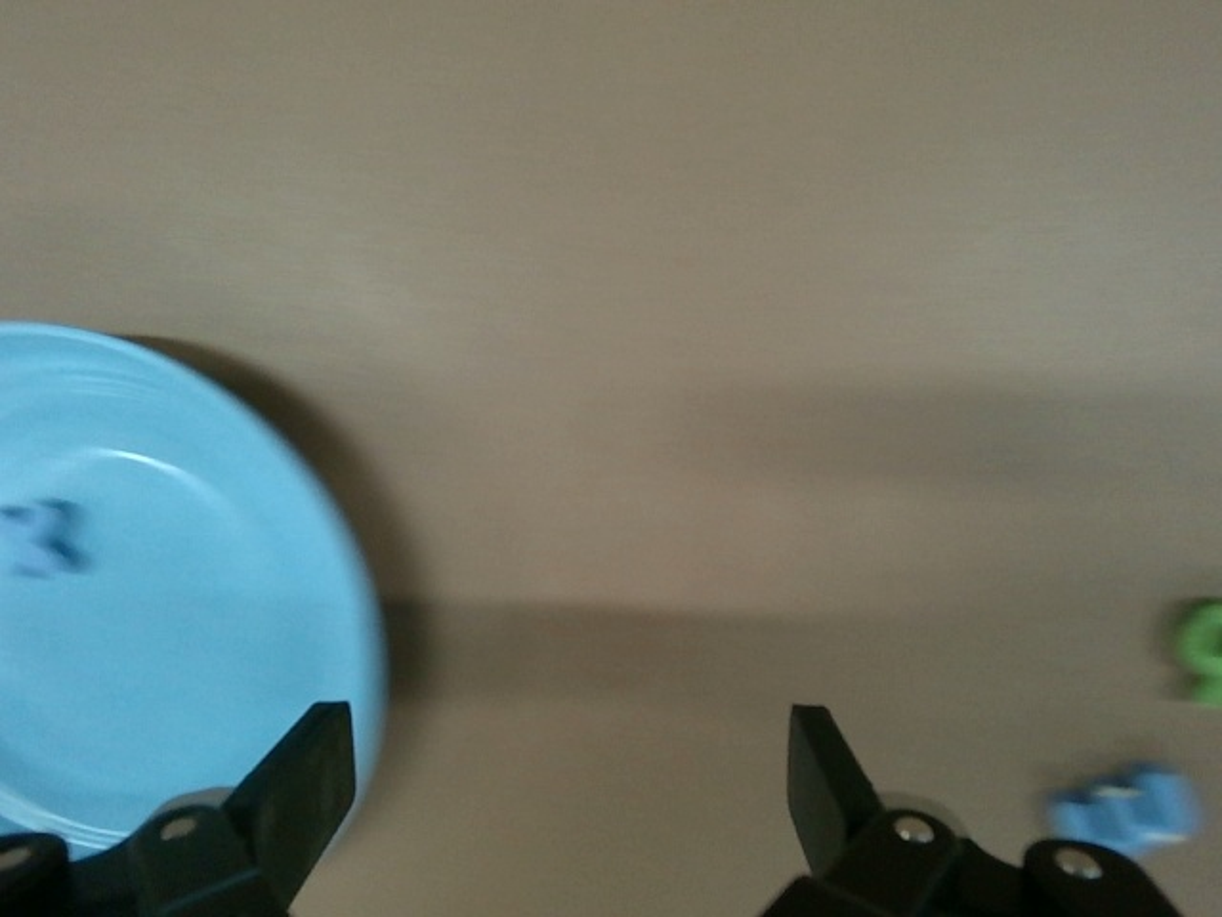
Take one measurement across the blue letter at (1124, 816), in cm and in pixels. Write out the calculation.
Real size ≈ 2.7 cm
Edges: (1108, 773), (1139, 856)
Apparent size = √((1139 − 1108)² + (856 − 773)²) = 89 px
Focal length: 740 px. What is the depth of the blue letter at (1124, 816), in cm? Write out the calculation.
Depth = focal length × real size ÷ apparent size = 740 × 2.7 ÷ 89 = 22.4 cm
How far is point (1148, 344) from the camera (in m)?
0.219
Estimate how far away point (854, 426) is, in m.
0.227
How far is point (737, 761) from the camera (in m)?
0.246
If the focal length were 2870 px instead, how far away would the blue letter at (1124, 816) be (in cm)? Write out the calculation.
Depth = focal length × real size ÷ apparent size = 2870 × 2.7 ÷ 89 = 87.1 cm
